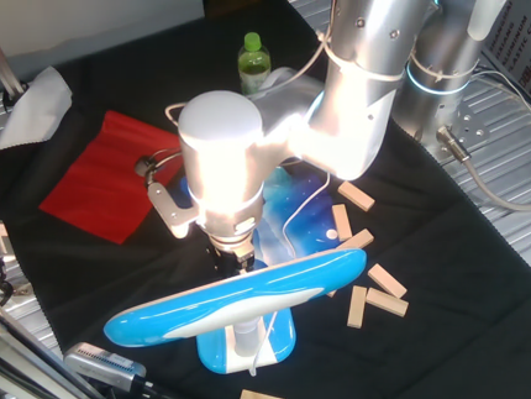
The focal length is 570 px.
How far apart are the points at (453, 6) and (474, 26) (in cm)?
5.0
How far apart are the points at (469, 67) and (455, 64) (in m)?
0.041
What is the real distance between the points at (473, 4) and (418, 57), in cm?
17.4
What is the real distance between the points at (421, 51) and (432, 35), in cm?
4.4
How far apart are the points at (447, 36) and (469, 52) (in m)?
0.057
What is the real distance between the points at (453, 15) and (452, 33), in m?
0.038
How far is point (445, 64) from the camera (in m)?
1.024
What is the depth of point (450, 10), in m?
0.932
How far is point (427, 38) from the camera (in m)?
1.010
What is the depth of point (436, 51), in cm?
100.9
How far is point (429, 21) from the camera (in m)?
1.011
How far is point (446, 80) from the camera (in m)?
1.058
